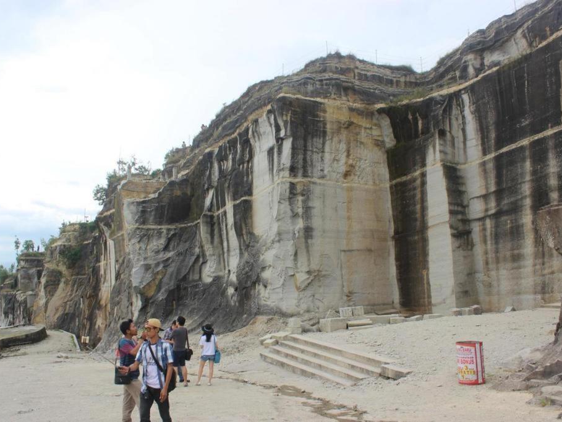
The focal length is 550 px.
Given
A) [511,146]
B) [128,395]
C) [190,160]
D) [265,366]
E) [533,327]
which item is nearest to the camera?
[128,395]

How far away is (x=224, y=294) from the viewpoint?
23.4 meters

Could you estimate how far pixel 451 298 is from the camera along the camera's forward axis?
57.7 feet

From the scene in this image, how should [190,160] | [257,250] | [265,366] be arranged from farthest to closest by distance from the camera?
[190,160] > [257,250] > [265,366]

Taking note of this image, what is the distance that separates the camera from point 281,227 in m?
19.3

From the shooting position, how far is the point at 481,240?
17.9m

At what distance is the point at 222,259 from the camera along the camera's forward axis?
80.7 feet

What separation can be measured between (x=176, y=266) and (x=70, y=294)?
2542 centimetres

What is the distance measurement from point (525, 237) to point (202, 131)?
997 inches

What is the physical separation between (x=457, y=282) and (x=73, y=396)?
1204cm

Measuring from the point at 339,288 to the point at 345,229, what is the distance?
2124 mm

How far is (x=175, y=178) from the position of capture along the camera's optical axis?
109 feet

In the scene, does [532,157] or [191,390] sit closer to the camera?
[191,390]

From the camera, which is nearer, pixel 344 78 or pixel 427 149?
pixel 427 149

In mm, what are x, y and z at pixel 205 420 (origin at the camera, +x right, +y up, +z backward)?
(-1070, -2970, -7756)

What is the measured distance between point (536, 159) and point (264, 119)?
9.63 metres

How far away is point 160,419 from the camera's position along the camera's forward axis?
7947mm

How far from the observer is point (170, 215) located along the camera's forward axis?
2818 centimetres

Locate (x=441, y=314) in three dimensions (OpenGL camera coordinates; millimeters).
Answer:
(5059, -3251, -17175)

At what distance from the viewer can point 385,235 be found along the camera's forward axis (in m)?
20.3

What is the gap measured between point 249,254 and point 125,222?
10995mm

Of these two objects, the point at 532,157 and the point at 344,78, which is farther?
the point at 344,78

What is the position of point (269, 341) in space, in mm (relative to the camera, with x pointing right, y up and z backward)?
(-342, -3800, -15935)
